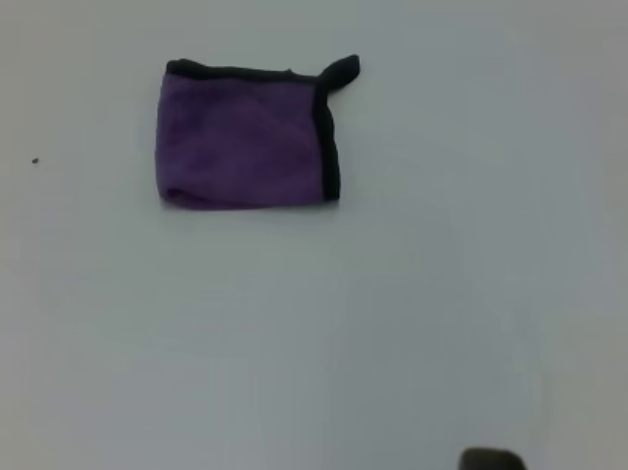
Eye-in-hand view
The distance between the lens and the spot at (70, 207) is 571 mm.
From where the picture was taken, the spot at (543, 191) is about 593 mm away.
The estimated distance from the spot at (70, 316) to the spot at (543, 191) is 298 mm.
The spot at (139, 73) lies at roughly 634 mm from the camera.
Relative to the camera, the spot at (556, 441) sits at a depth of 499 mm.
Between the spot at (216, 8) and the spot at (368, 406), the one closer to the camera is the spot at (368, 406).
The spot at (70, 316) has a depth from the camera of 529 mm.
